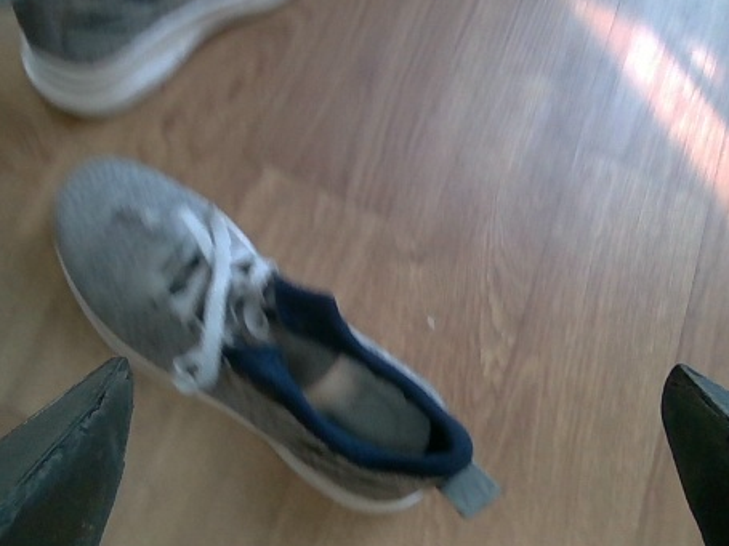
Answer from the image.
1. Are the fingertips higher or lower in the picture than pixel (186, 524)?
higher
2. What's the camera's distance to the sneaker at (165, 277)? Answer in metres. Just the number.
0.310
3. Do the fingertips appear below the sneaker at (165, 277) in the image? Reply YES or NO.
YES
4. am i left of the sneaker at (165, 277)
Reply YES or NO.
NO
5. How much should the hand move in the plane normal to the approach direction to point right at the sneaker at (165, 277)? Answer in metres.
0.097 to the left, 0.102 down
